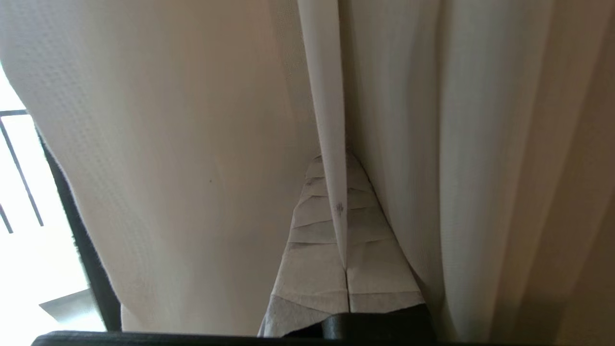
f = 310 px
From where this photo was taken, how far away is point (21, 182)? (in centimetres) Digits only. 150.1
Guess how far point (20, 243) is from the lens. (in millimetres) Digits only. 1579
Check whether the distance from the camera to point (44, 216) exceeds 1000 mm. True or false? true
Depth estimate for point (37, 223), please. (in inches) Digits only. 62.5
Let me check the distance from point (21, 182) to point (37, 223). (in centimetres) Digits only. 22.8
